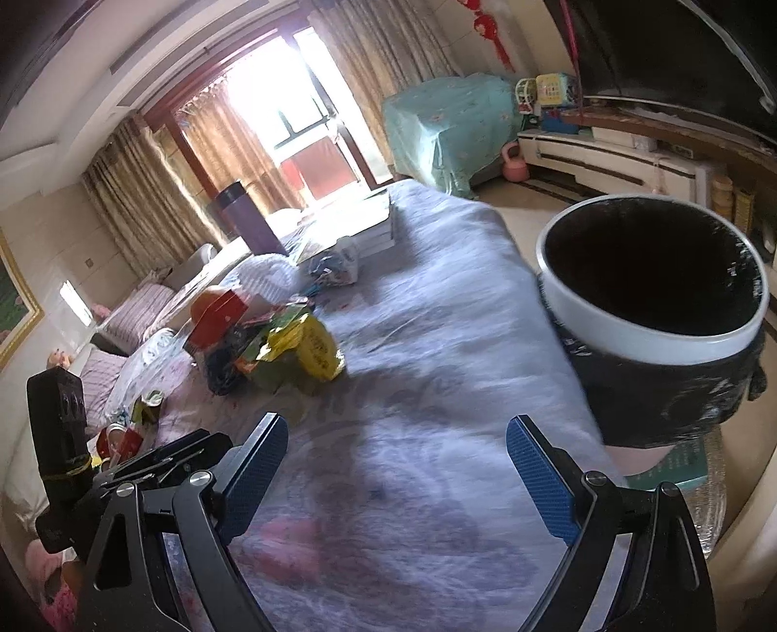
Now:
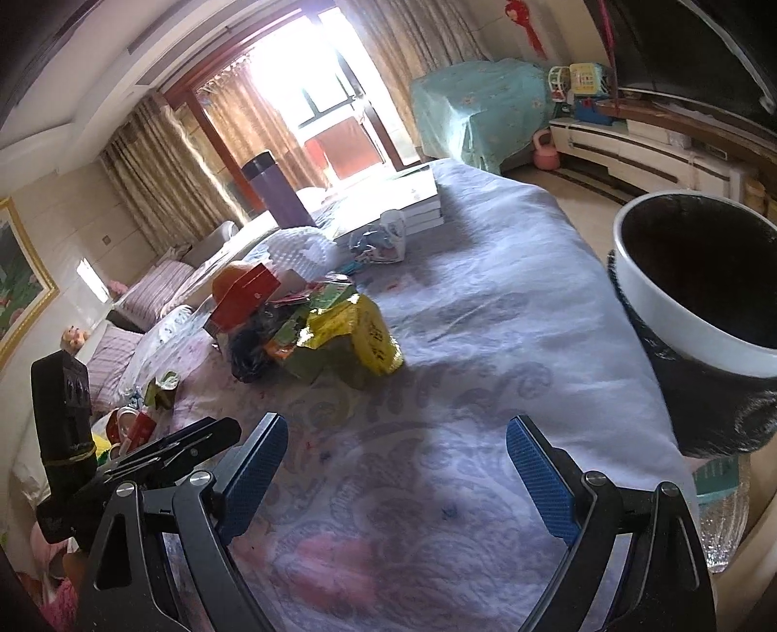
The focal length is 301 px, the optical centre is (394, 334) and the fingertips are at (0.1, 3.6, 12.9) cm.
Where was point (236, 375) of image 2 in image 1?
[212, 389]
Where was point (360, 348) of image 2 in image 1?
[304, 359]
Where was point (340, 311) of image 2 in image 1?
[291, 329]
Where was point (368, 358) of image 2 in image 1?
[312, 367]
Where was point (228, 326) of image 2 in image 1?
[204, 345]
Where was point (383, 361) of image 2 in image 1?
[327, 369]
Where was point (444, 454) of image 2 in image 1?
[374, 445]
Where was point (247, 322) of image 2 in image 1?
[219, 341]
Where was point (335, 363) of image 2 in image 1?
[292, 374]
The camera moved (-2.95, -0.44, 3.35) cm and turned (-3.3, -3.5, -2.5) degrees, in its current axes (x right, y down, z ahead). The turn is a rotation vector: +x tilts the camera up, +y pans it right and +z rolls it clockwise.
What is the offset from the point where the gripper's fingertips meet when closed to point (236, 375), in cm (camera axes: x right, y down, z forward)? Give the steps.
Same point in image 1: (212, 389)
Lens distortion: too large to triangulate
Depth ≈ 25.9 cm
Right of the camera ≈ -15.2 cm
Down from the camera ≈ 3.9 cm
From the fingertips = (right, down, depth) - fingertips = (-15.2, 3.9, 25.9) - (0.1, 3.6, 12.9) = (-15.3, 0.3, 13.0) cm
Between the fingers? no
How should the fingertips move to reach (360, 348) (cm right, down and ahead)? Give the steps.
Same point in image 1: (304, 359)
Lens distortion: too large to triangulate
Depth ≈ 18.5 cm
Right of the camera = (x - centre x) × depth / focal length = (360 - 394) × 18.5 / 301 = -2.1 cm
Down from the camera = (y - centre y) × depth / focal length = (348 - 334) × 18.5 / 301 = 0.9 cm
From the fingertips = (right, down, depth) - fingertips = (-2.1, 0.9, 18.5) - (0.1, 3.6, 12.9) = (-2.2, -2.7, 5.6) cm
Between the fingers? no
